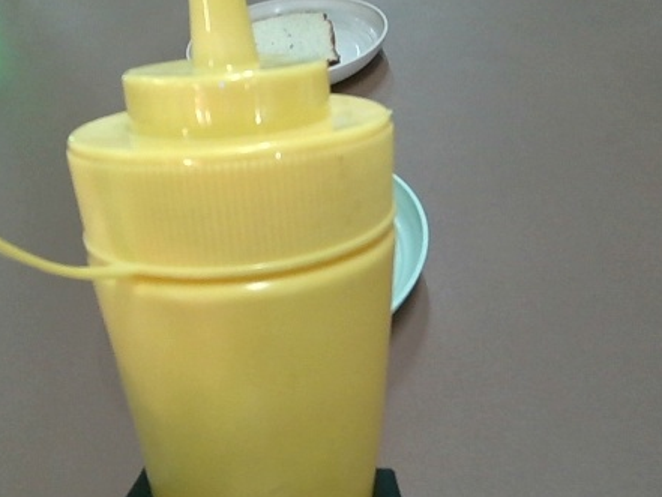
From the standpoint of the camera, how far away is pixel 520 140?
1.461ft

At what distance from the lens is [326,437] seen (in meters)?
0.101

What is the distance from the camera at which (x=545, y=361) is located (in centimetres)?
29.5

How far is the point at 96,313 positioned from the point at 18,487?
0.114 m

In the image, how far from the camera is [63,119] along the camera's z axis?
55.5 centimetres

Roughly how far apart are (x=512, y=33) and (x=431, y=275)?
0.344 meters

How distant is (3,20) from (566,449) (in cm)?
87.5

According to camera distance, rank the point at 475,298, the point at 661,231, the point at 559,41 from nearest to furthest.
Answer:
the point at 475,298
the point at 661,231
the point at 559,41

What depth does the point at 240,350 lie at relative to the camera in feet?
0.289

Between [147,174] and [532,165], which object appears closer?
[147,174]

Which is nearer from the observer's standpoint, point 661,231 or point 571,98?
point 661,231

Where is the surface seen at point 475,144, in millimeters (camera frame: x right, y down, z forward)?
(109, -78, 449)

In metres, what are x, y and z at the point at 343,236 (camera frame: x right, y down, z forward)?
(0.002, -0.002, 0.087)

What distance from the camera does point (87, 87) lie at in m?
0.601

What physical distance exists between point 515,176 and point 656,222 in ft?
0.309

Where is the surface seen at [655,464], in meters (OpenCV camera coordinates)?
(0.140, 0.094, 0.248)

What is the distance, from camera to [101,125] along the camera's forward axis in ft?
0.301

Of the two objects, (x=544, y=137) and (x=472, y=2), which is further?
(x=472, y=2)

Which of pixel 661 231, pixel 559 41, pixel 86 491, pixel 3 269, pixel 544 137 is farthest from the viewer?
pixel 559 41

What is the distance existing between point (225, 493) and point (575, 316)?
259mm

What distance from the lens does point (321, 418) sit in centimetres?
9.8

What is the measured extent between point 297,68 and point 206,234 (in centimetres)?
2.7

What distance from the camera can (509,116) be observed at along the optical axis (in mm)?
472
